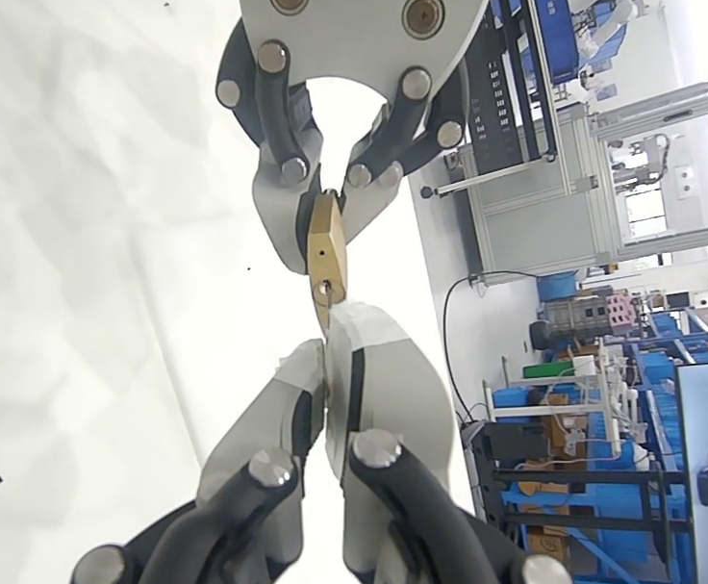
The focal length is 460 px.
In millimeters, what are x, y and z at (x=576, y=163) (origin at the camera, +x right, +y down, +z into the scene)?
(1389, -800, 3081)

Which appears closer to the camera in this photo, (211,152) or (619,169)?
(211,152)

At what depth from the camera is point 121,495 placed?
211 millimetres

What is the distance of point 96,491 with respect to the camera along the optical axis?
0.659 feet

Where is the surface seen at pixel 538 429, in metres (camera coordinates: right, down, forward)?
(0.953, 0.704, 2.400)

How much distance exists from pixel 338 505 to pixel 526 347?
493.6 centimetres

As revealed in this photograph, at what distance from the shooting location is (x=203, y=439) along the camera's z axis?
0.845 ft

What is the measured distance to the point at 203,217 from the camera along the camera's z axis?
29.1 centimetres

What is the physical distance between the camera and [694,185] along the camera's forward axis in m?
3.34

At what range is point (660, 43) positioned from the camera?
17.122ft

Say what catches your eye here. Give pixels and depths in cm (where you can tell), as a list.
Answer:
- lock (325,245): 18.9 cm
- key (322,314)

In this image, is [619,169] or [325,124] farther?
[619,169]

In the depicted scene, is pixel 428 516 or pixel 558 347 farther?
pixel 558 347

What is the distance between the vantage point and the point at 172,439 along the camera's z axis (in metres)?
0.24

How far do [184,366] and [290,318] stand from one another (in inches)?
4.18

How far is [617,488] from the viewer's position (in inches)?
101.15

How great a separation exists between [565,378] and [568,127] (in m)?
1.86

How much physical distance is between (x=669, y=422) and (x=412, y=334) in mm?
3681
